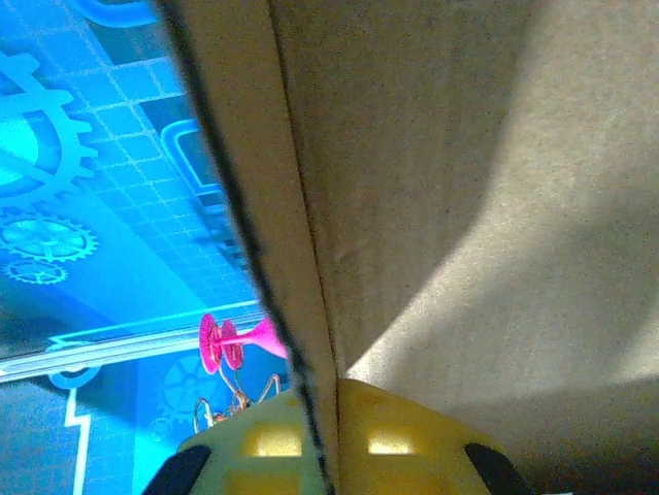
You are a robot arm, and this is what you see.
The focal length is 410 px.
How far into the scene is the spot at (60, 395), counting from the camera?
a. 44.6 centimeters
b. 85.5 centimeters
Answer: b. 85.5 centimeters
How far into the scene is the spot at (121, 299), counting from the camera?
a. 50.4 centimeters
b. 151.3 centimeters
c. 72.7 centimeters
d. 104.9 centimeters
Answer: c. 72.7 centimeters
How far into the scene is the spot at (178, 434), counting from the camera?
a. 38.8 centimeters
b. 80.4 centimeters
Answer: b. 80.4 centimeters
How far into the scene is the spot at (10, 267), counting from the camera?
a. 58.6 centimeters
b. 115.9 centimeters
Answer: a. 58.6 centimeters
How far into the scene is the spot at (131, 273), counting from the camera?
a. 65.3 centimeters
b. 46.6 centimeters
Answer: a. 65.3 centimeters
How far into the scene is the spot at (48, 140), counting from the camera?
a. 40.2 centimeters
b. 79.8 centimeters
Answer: a. 40.2 centimeters
